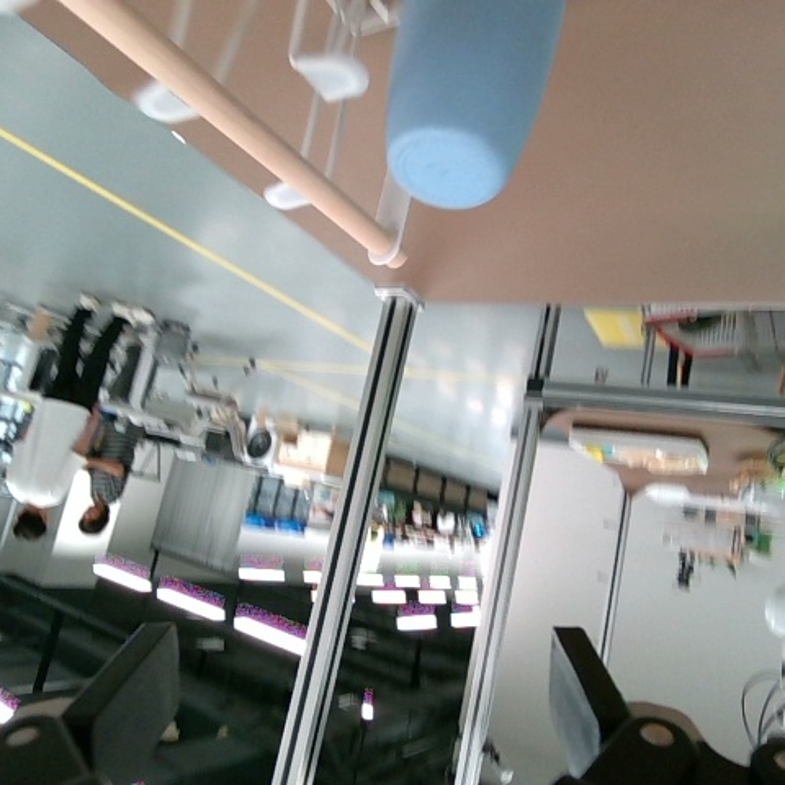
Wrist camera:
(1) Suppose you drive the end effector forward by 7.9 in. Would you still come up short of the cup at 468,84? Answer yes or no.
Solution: no
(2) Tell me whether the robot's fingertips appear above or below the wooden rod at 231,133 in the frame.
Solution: below
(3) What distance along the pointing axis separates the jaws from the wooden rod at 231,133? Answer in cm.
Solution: about 9.3 cm
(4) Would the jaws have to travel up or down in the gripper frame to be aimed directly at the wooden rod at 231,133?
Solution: up
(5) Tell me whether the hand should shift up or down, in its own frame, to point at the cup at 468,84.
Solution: up
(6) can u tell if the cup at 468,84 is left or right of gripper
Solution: right
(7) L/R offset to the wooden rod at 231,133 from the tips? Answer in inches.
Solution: 2.3 in to the left
